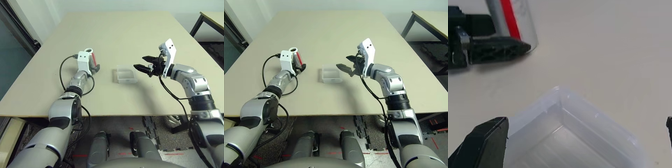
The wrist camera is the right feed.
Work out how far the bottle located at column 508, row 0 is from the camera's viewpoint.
35.4 cm

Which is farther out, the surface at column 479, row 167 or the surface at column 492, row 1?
the surface at column 492, row 1

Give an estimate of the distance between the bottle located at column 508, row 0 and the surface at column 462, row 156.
29.5 cm

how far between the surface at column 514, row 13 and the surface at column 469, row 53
7.7 cm

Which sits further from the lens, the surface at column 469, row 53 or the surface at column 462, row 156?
the surface at column 469, row 53

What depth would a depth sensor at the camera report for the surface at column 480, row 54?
36.0 cm

